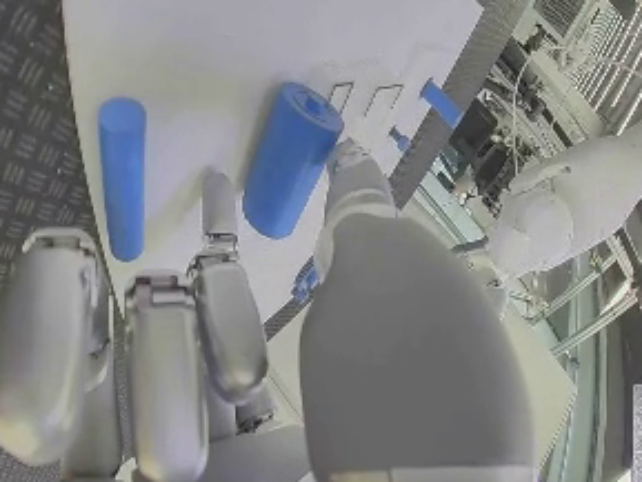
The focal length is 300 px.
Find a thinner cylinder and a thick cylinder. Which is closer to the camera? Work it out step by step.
Thinner cylinder: at (123, 176), depth ≈ 8.4 cm
Thick cylinder: at (294, 156), depth ≈ 13.2 cm
Compare the depths: 8.4 < 13.2
Closer to the camera: thinner cylinder
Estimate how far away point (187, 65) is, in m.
0.09
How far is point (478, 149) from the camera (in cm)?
151.4
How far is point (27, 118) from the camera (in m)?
0.07
